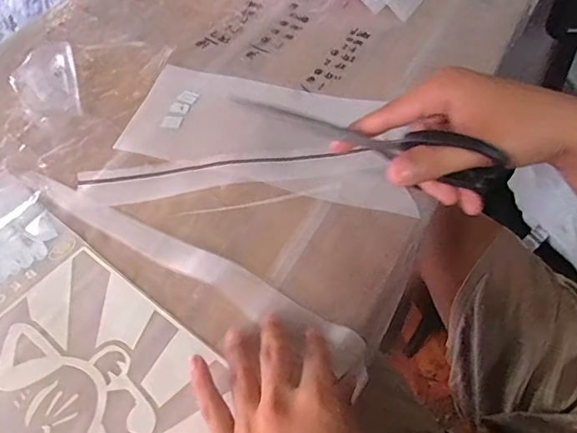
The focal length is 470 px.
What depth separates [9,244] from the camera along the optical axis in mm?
401

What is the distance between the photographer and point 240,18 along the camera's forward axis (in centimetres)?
60.0

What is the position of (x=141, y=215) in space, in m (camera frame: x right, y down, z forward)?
(-0.131, -0.001, 0.418)

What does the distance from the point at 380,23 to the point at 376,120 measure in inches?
12.54

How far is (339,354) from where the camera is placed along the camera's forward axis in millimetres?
328

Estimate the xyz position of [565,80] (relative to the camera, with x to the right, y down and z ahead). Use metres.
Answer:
(0.515, -0.253, 0.854)

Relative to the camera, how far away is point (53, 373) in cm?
33.7

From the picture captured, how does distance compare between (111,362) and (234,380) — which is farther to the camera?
(111,362)

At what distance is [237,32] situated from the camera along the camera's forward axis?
22.85 inches

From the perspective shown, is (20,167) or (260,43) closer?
(20,167)

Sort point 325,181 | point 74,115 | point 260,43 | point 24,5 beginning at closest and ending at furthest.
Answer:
point 325,181
point 74,115
point 260,43
point 24,5

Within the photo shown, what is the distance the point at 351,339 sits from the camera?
33.4 cm

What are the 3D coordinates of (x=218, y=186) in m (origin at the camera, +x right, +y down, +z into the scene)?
(-0.064, -0.027, 0.429)

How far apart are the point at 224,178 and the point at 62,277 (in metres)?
0.159

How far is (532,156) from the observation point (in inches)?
11.18

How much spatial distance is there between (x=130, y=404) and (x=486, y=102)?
0.307 meters

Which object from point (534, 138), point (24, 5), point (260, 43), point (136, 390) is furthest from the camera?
point (24, 5)

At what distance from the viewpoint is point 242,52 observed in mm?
557

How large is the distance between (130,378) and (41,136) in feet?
0.922

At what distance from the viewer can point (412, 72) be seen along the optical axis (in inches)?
20.47

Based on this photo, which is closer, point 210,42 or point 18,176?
point 18,176

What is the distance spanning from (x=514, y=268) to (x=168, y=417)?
0.365 metres

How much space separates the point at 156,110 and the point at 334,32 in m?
0.240
